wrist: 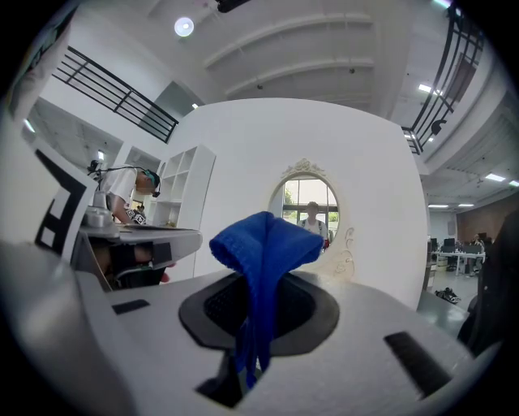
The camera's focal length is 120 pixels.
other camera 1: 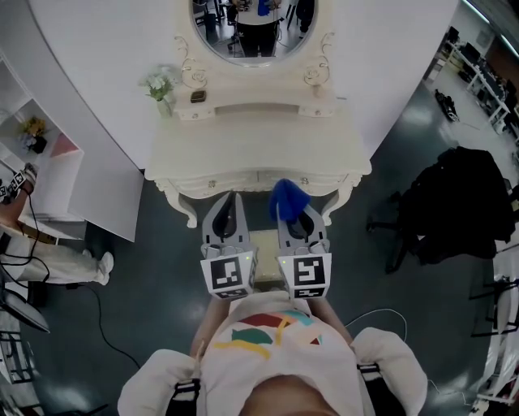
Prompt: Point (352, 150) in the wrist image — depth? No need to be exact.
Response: 28 inches

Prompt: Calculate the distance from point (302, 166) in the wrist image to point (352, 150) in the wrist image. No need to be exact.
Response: 16 inches

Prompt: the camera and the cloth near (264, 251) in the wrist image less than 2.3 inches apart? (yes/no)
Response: no

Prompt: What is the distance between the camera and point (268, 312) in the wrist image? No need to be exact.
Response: 3 inches

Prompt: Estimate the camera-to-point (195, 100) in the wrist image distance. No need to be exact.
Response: 130 inches

